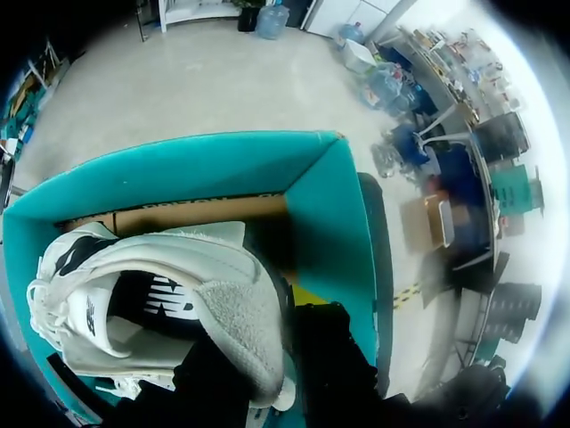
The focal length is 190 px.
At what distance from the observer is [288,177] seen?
0.618 ft

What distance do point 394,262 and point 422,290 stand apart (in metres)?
0.608

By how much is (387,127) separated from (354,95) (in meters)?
0.442

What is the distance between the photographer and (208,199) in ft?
0.739

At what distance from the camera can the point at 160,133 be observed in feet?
3.083

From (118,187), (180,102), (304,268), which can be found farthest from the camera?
(180,102)

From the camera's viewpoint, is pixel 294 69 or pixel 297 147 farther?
pixel 294 69

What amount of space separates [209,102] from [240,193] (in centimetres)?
117.9

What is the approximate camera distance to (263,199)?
253mm

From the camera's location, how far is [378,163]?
4.310ft

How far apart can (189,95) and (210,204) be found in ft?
4.144

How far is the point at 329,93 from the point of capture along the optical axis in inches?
51.51

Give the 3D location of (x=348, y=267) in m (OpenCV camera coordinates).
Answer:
(0.054, 0.040, 0.135)

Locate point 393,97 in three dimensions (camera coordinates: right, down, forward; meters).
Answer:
(1.031, -1.070, 1.216)

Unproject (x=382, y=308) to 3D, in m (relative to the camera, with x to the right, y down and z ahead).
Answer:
(0.197, 0.175, 0.288)

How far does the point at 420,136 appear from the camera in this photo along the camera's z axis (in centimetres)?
131.6

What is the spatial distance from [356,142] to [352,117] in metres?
0.251

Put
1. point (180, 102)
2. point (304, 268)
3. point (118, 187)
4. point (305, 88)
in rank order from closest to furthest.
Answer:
point (118, 187)
point (304, 268)
point (180, 102)
point (305, 88)

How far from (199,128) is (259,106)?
1.423 feet

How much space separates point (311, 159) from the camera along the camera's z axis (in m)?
0.145

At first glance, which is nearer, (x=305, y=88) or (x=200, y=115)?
(x=200, y=115)

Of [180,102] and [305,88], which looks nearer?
[180,102]

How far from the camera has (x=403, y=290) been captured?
127.5 cm
